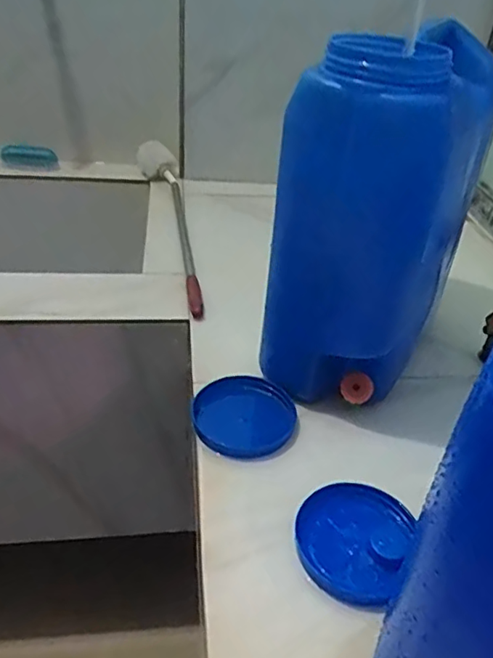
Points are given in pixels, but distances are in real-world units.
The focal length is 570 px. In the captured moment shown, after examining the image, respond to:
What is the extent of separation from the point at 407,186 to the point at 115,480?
73.4 centimetres

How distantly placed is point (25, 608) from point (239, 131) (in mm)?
1136

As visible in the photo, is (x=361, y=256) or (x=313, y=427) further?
(x=313, y=427)

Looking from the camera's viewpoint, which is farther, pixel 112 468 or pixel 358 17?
pixel 358 17

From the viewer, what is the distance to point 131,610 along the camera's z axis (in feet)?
4.496

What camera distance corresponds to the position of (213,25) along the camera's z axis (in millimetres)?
1079

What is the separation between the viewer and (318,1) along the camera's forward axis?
3.806 feet

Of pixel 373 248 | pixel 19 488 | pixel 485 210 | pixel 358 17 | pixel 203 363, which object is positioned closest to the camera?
pixel 373 248

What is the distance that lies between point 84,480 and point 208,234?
19.61 inches

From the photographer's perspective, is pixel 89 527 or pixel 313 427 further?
pixel 89 527

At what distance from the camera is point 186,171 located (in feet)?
4.045

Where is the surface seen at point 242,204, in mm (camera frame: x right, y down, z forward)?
(-7, -252, 1150)

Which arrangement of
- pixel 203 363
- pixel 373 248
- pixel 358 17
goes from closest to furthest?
pixel 373 248 → pixel 203 363 → pixel 358 17

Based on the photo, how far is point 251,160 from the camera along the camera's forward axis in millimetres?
1350

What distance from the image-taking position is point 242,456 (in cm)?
64.1

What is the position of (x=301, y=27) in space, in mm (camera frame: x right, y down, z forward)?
(115, -631, 1179)

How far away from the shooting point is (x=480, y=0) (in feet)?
3.400

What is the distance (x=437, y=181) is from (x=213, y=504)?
1.280 ft

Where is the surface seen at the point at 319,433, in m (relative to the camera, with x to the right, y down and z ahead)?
(0.085, 0.120, 0.660)

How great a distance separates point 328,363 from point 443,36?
0.390 m

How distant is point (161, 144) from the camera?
1170mm

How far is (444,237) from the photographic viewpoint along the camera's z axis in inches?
24.15

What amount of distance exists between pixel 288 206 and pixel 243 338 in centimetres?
29.6
